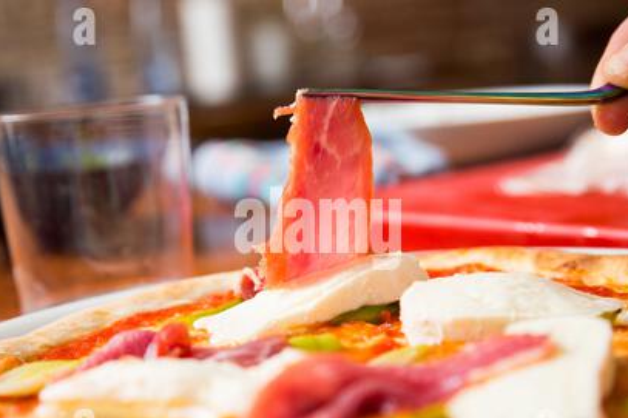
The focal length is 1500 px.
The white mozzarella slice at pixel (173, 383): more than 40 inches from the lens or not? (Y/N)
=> N.
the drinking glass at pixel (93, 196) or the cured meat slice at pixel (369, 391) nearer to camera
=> The cured meat slice is nearer.
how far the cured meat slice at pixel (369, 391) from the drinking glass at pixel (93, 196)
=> Roughly 11.5 inches in a straight line.
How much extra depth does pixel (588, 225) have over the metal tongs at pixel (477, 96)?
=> It's 5.8 inches farther away.
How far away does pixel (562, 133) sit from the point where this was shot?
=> Maybe 38.6 inches.
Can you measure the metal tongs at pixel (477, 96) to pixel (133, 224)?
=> Approximately 9.1 inches.
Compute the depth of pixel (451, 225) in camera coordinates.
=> I'd estimate 27.4 inches.
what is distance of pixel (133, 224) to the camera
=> About 26.9 inches from the camera.
